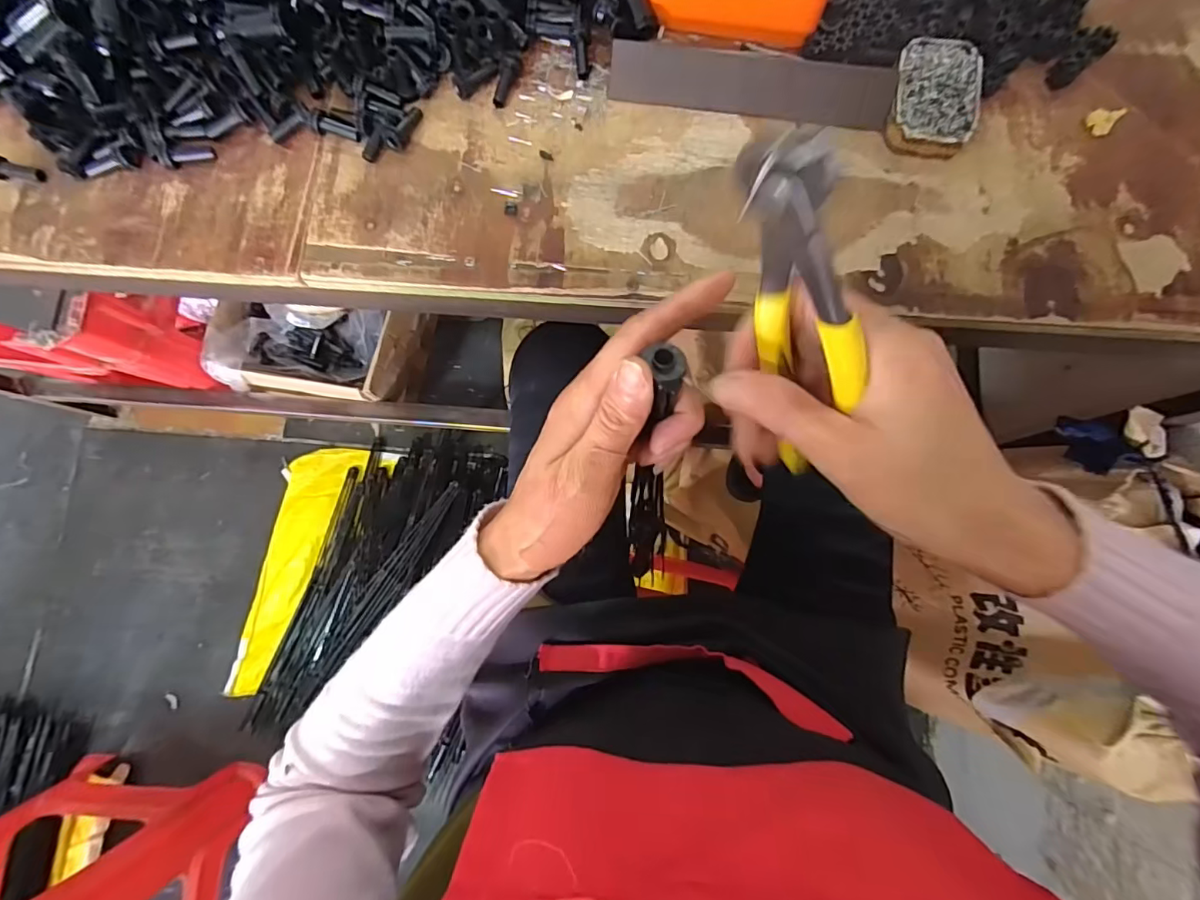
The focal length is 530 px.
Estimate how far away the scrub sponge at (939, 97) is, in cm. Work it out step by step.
Opposite edges: (933, 37), (933, 157)
Actual span ≈ 9.2 cm
Span in the image = 157 − 37 = 120 px
Distance = focal length × actual span / span in the image = 530 × 9.2 / 120 = 40.6 cm
